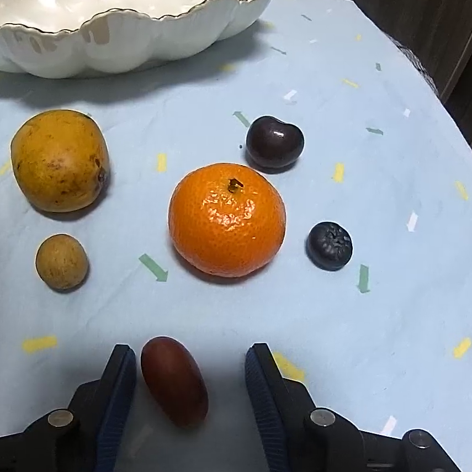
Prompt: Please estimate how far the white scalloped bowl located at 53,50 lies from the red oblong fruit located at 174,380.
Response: about 187 millimetres

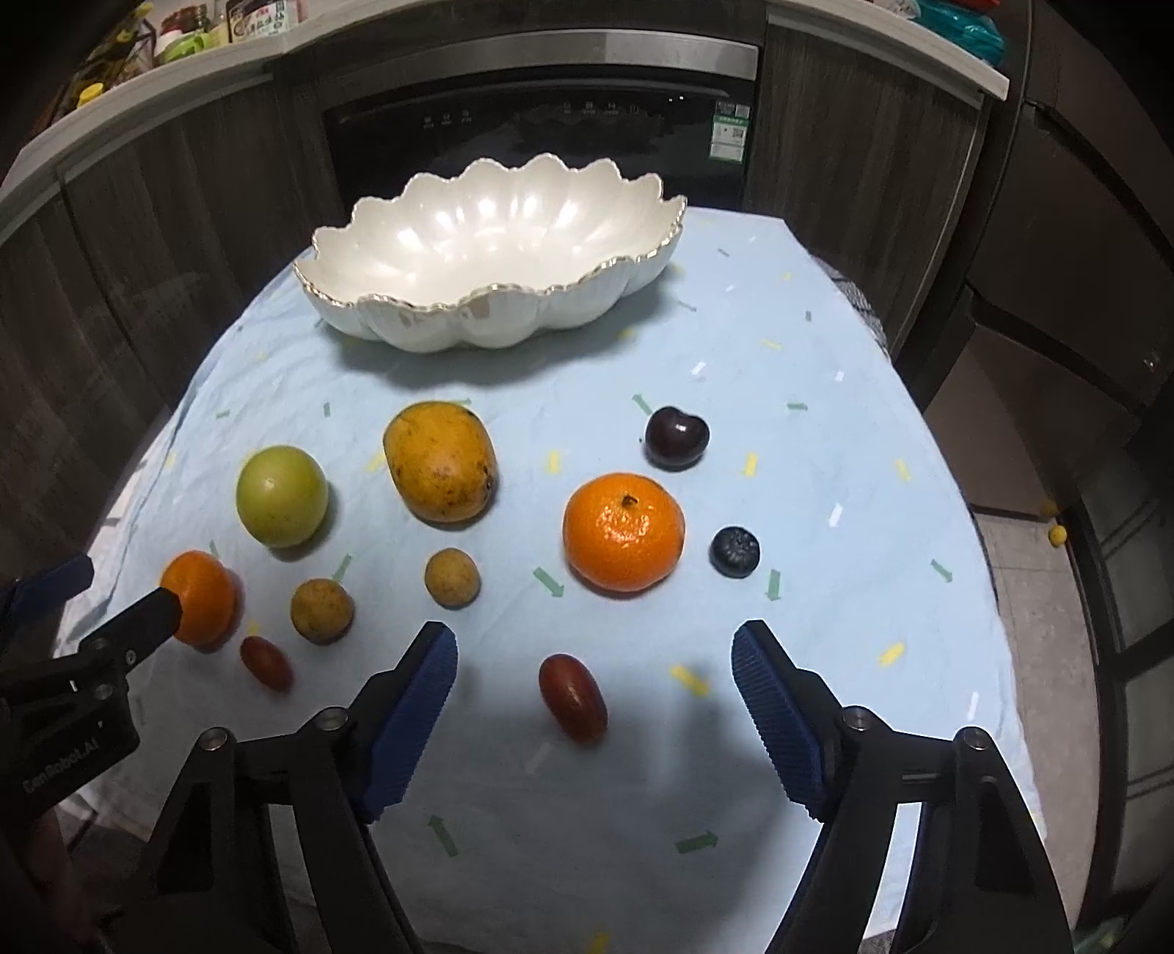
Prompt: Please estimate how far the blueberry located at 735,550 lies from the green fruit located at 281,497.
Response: about 193 millimetres

